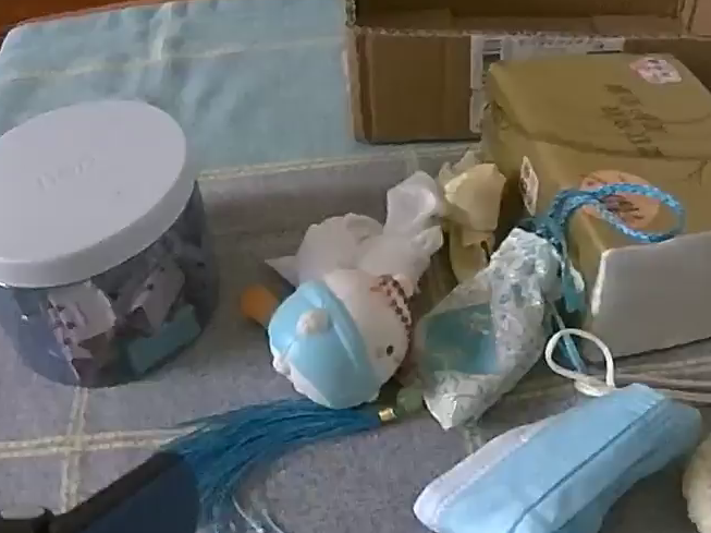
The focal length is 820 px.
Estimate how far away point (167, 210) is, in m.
0.274
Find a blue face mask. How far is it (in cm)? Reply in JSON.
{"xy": [525, 503], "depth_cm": 23.2}
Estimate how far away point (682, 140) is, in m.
0.318
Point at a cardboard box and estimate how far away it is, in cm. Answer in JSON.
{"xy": [446, 1], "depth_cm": 48.9}
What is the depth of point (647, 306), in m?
0.294
